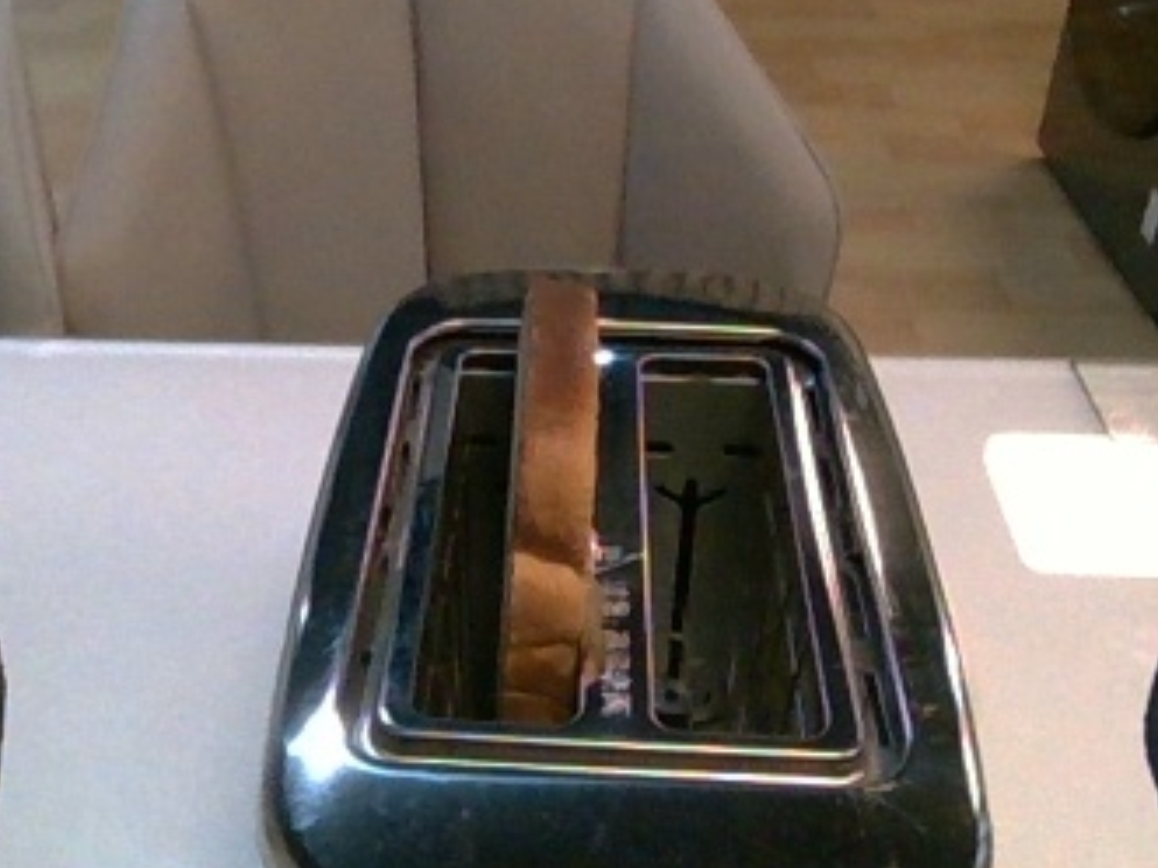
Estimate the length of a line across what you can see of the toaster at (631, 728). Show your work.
True size ≈ 14.8 cm
Endpoints: (271, 728), (970, 728)
Size in pixels = 970 − 271 = 699 px
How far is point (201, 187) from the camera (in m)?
0.871
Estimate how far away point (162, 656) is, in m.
0.574
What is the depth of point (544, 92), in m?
0.922
